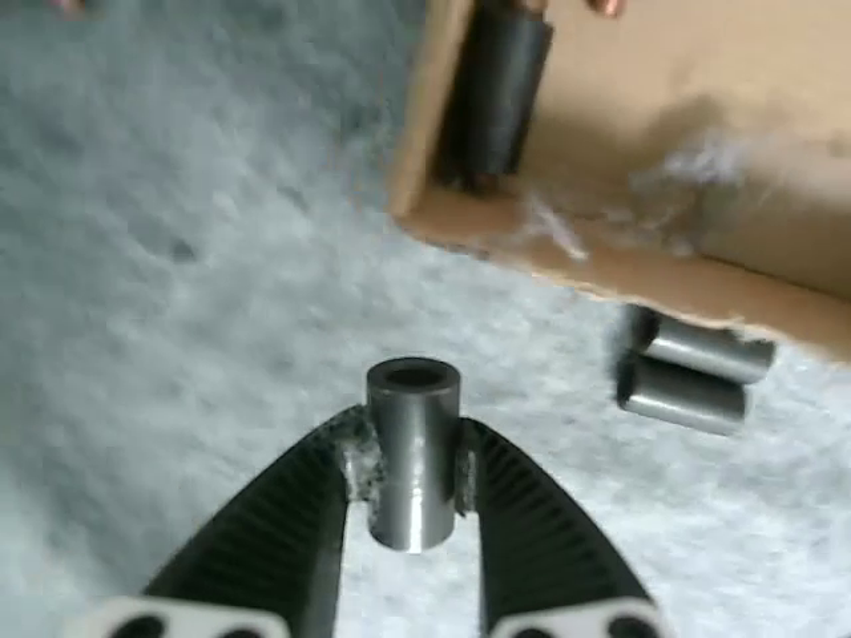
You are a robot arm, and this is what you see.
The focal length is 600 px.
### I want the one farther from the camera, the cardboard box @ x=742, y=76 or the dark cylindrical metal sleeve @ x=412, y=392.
For the cardboard box @ x=742, y=76 versus the dark cylindrical metal sleeve @ x=412, y=392, the deeper object is the cardboard box.

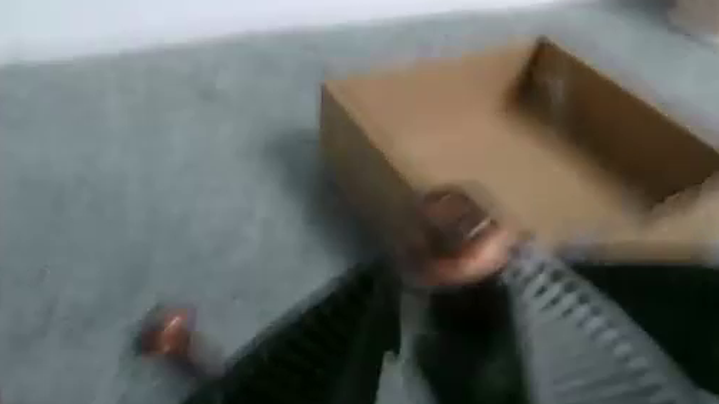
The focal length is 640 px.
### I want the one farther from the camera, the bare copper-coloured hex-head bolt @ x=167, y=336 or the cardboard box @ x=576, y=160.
For the bare copper-coloured hex-head bolt @ x=167, y=336 versus the cardboard box @ x=576, y=160, the deeper object is the cardboard box.

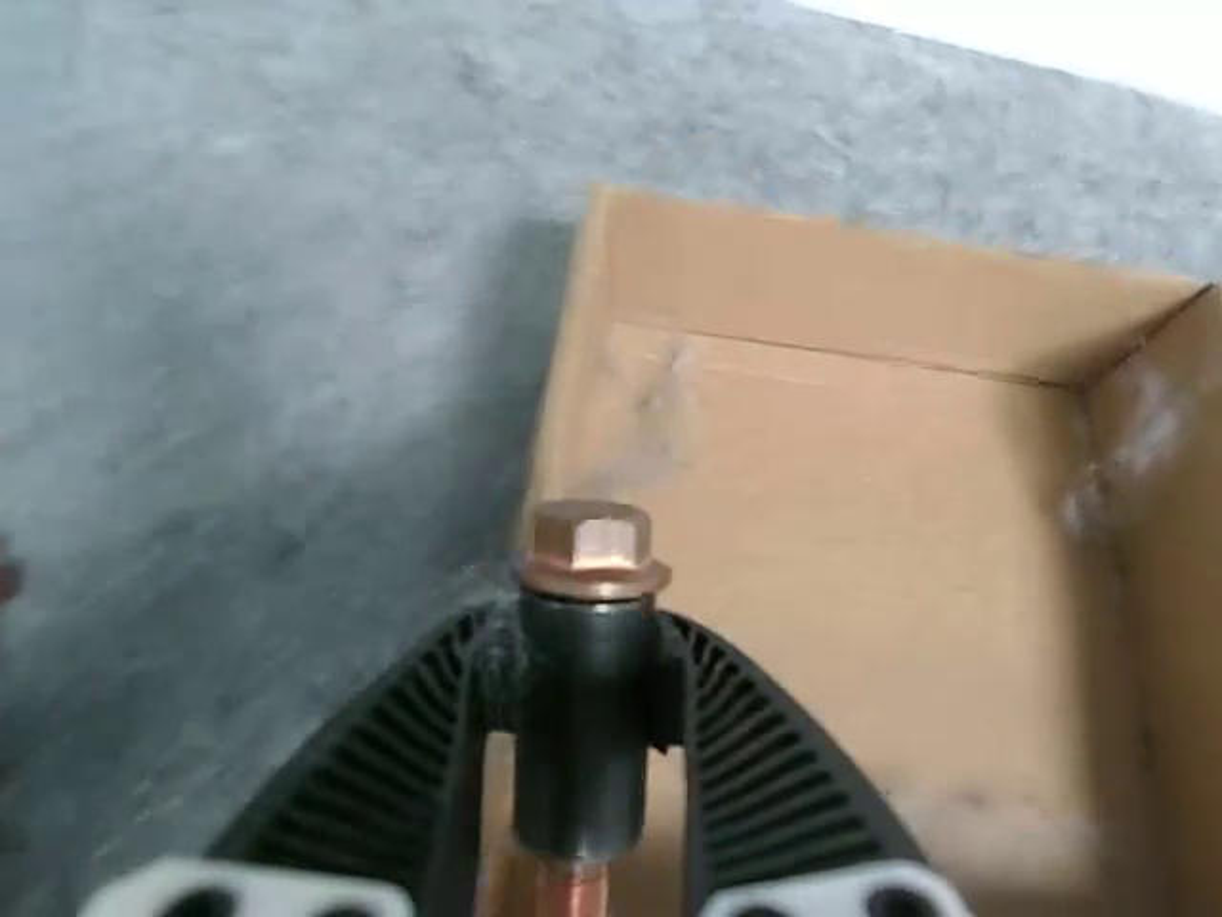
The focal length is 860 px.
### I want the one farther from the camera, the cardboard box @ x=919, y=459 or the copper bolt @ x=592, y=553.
For the cardboard box @ x=919, y=459 versus the copper bolt @ x=592, y=553, the deeper object is the cardboard box.

